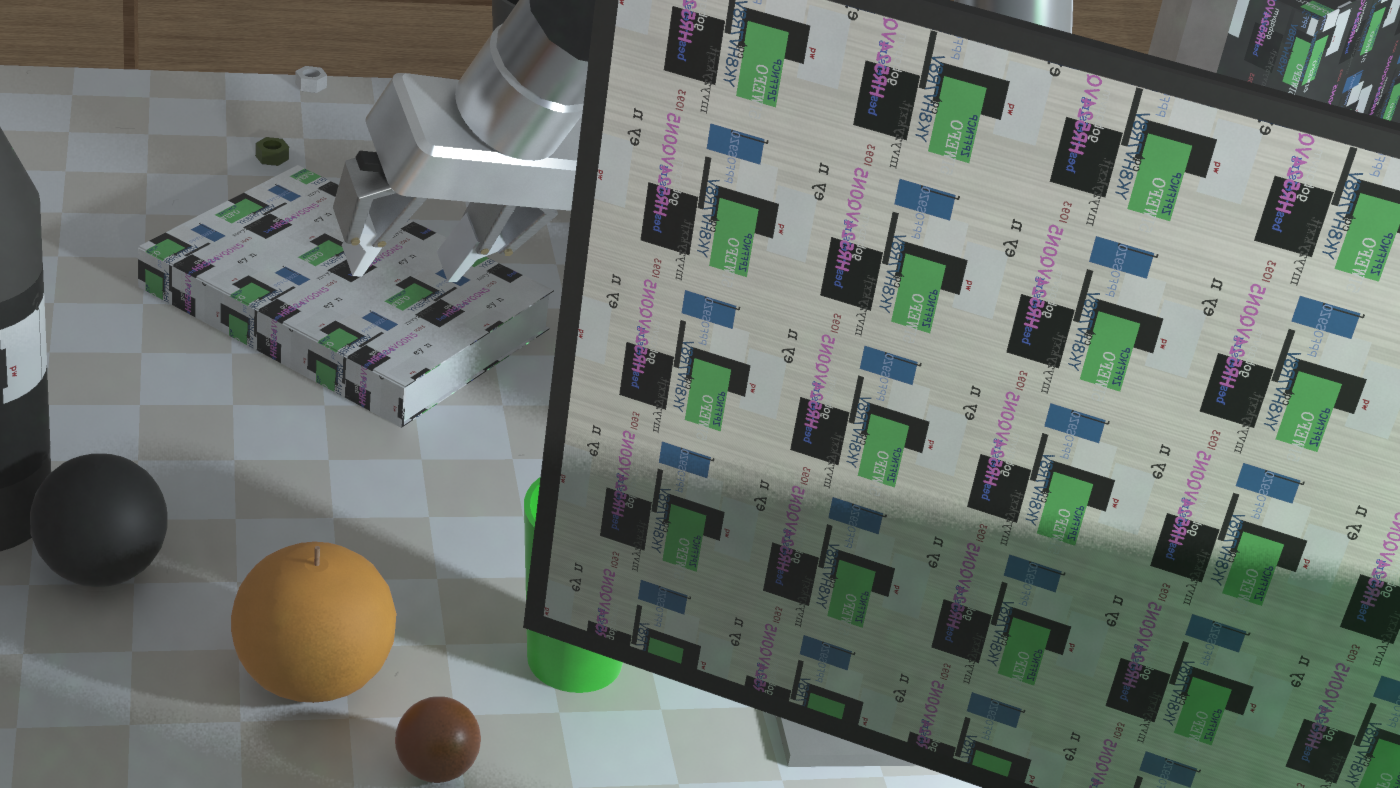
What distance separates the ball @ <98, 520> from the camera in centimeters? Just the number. 109.7
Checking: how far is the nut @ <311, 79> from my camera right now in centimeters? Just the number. 157.8
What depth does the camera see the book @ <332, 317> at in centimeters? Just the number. 131.0
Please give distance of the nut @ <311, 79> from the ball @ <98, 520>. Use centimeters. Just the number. 55.7
